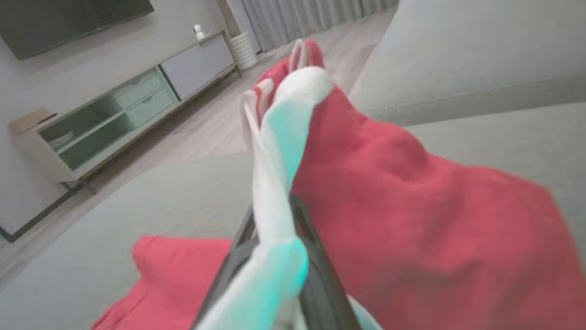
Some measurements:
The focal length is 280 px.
[request] How far away from the viewer does the spot at x=561, y=58 sit?
[reply] 36 cm.
[request] The spot at x=340, y=9 — depth?
[reply] 329 cm.
[request] What distance separates the low cabinet located at x=128, y=108 from the camera?
[reply] 190 cm.
[request] What's the as-the-crow-flies distance from the low cabinet located at x=128, y=108 to the spot at x=340, y=9?
[reply] 258 cm.
